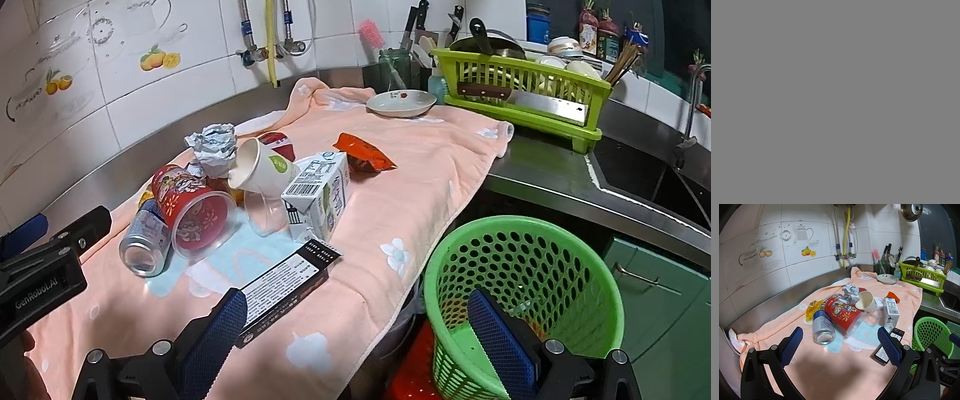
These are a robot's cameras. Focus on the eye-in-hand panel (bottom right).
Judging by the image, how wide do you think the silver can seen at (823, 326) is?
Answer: 0.062 m or so.
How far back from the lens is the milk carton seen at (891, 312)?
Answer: 0.257 m, roughly.
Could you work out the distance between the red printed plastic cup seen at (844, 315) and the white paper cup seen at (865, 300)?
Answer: 0.118 m
